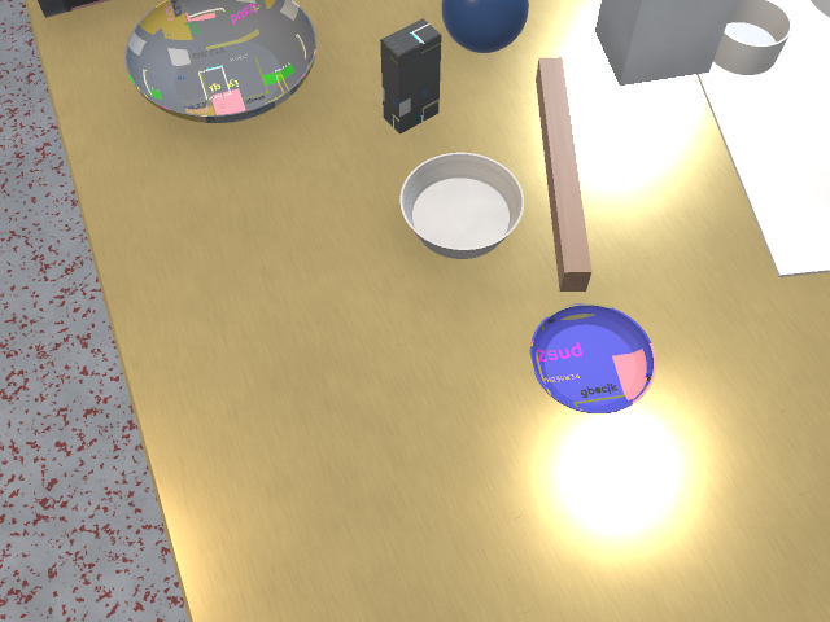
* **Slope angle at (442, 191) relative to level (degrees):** 0
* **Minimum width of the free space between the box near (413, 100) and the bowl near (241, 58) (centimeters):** 4.6
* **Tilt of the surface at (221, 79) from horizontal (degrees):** 0
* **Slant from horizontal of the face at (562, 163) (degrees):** 0
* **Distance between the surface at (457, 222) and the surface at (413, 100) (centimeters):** 8.4
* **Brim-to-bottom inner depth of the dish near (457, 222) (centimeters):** 1.5
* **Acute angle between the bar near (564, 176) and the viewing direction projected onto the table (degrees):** 1
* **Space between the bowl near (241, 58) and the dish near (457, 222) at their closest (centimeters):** 9.2
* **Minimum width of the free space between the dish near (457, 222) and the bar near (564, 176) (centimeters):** 1.8
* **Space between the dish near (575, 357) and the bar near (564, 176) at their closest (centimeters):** 1.5
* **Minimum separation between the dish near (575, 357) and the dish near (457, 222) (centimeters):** 5.0
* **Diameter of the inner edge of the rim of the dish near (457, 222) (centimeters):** 6.8
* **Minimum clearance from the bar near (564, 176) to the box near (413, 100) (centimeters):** 6.4
